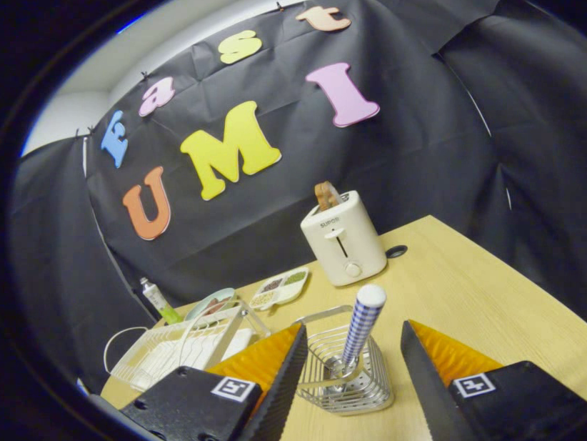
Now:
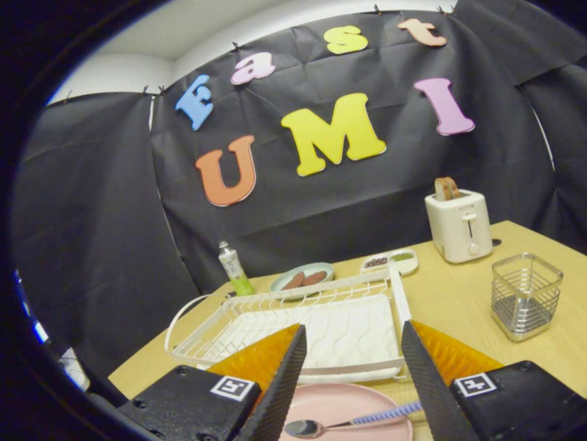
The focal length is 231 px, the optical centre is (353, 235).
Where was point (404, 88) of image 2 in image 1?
[298, 84]
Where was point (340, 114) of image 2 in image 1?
[231, 128]
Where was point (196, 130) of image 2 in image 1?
[119, 168]
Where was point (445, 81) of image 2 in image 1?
[343, 66]
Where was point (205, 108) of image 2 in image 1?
[122, 144]
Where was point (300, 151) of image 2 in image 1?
[201, 175]
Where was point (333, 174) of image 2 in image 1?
[235, 192]
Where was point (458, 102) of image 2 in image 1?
[358, 86]
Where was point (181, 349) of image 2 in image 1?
[117, 373]
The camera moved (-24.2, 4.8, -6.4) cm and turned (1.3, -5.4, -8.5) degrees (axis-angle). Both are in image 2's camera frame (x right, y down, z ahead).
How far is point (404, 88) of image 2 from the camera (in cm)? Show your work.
Match in image 1: (298, 84)
Lens distortion: too large to triangulate
Depth by eye ~ 68.4 cm
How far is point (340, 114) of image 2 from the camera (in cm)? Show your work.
Match in image 1: (231, 128)
Lens distortion: too large to triangulate
Depth by eye ~ 72.9 cm
